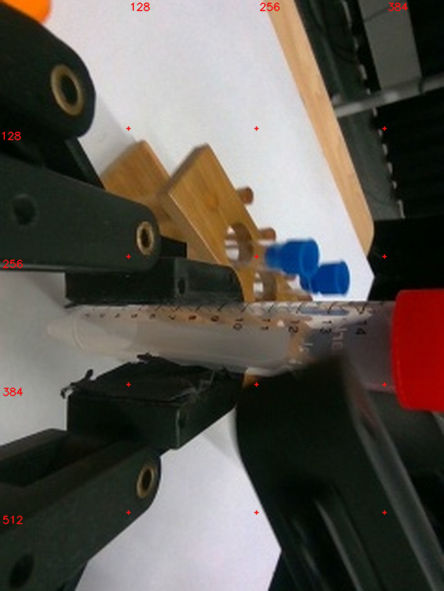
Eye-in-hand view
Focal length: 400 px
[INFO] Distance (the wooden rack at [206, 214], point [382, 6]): 1702 mm
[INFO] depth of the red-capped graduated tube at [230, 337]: 77 mm
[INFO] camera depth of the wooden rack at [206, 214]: 175 mm
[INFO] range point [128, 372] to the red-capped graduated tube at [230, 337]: 26 mm
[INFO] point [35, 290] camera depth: 205 mm
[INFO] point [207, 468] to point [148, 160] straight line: 226 mm
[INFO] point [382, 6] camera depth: 1427 mm
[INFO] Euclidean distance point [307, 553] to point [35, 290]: 183 mm
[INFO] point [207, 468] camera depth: 306 mm
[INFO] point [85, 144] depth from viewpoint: 224 mm
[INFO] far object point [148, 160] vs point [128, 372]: Point [148, 160]
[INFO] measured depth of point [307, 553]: 64 mm
